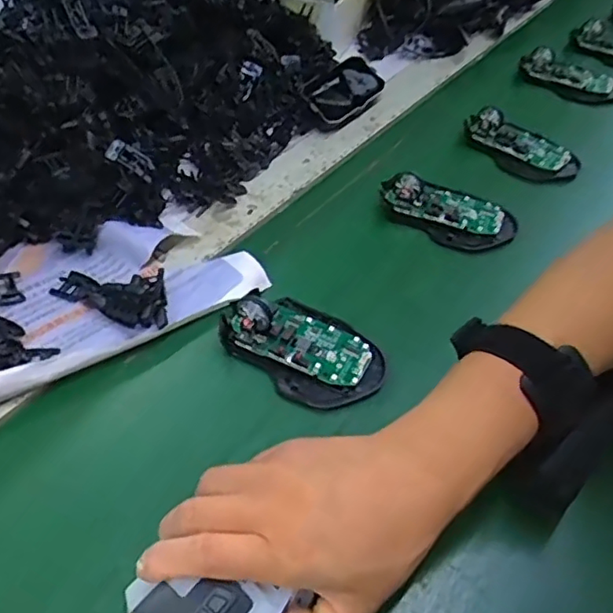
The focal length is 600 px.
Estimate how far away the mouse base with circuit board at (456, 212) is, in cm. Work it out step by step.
Endpoints: (379, 190), (513, 239)
Actual size: about 12.3 cm
Size in pixels = sqrt((513 - 379)^2 + (239 - 190)^2) = 143 px
Distance = focal length * actual size / size in pixels = 600 * 12.3 / 143 = 51.6 cm
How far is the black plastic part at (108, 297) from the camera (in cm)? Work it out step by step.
Endpoints: (49, 293), (165, 289)
Actual size: about 8.3 cm
Size in pixels = sqrt((165 - 49)^2 + (293 - 289)^2) = 116 px
Distance = focal length * actual size / size in pixels = 600 * 8.3 / 116 = 42.9 cm
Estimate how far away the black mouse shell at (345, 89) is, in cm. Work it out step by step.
Endpoints: (317, 125), (383, 79)
Actual size: about 8.5 cm
Size in pixels = sqrt((383 - 317)^2 + (125 - 79)^2) = 80 px
Distance = focal length * actual size / size in pixels = 600 * 8.5 / 80 = 63.8 cm
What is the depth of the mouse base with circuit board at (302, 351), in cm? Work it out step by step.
Endpoints: (219, 317), (381, 387)
Actual size: about 12.0 cm
Size in pixels = sqrt((381 - 219)^2 + (387 - 317)^2) = 176 px
Distance = focal length * actual size / size in pixels = 600 * 12.0 / 176 = 40.9 cm
